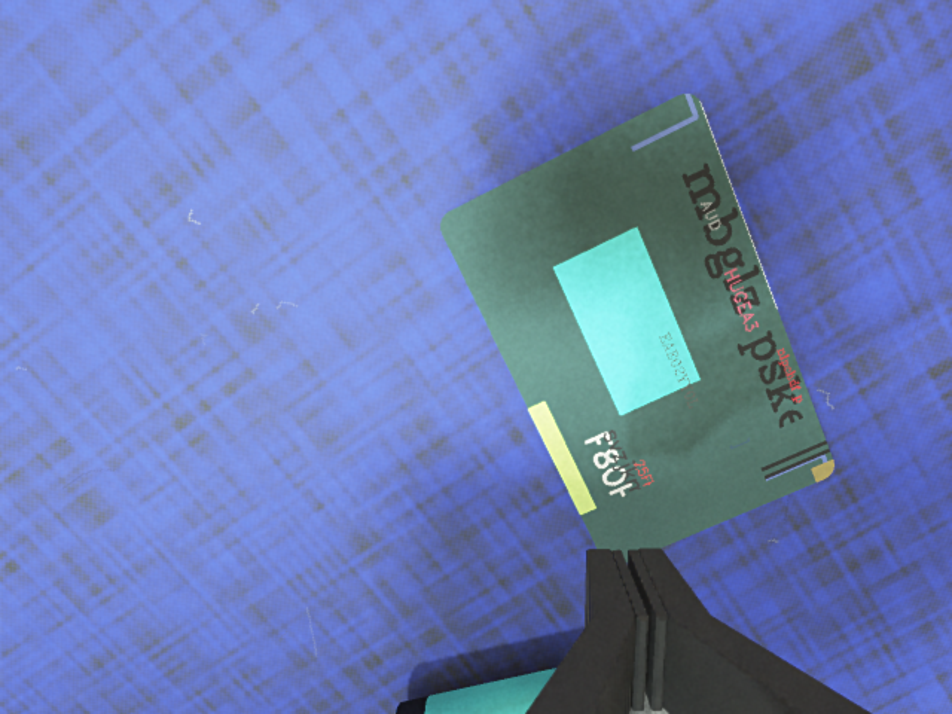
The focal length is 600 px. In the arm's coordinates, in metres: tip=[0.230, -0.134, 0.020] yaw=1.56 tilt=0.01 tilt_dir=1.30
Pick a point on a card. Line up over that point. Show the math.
Card: pixel (643, 330)
Where the gripper would land: (587, 499)
Gap right in the image ≈ 0.011 m
Gap up in the image ≈ 0.037 m
Image right, in the arm's axes = (cos(yaw), sin(yaw)) = (cos(1.56), sin(1.56)) = (0.011, 1.000)
Image up, in the arm's axes = (-sin(yaw), cos(yaw)) = (-1.000, 0.011)
Move = gap right * image right + gap up * image up = 0.011 * (0.011, 1.000) + 0.037 * (-1.000, 0.011) = (-0.037, 0.011) m
Target = tip + move = (0.230, -0.134) + (-0.037, 0.011) = (0.193, -0.123) m
Length of the move = sqrt((-0.037)^2 + 0.011^2) = 0.039 m
Already lined up (within 0.02 m)? 0.039 >= 0.02, so no
